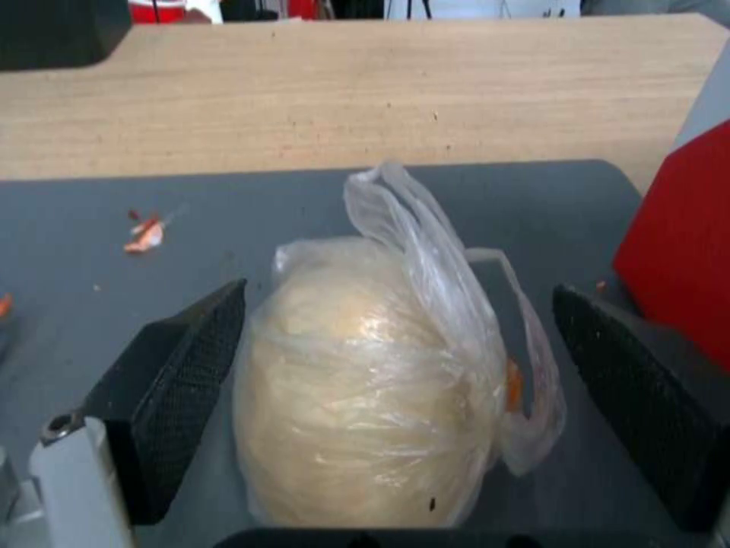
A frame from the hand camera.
Depth reading at point 372,437? 3.7 inches
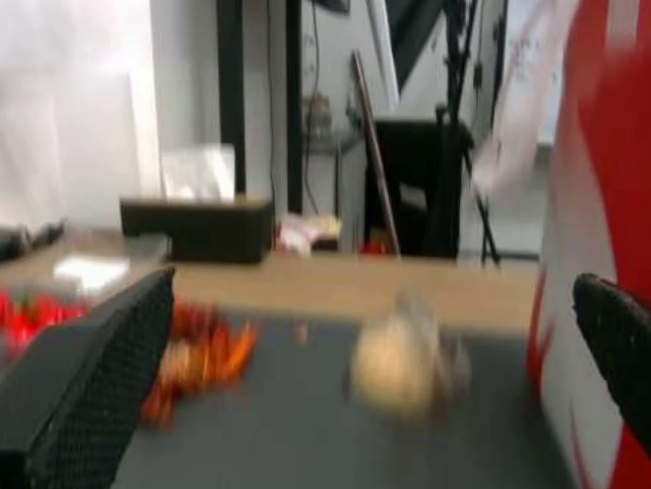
Depth reading at the small beige wrapped ball at 405,365? 15.9 inches
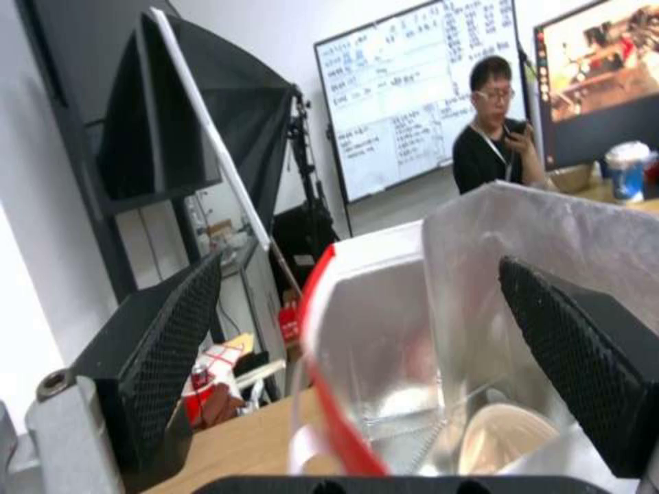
Depth reading at point 398,82? 95.3 inches
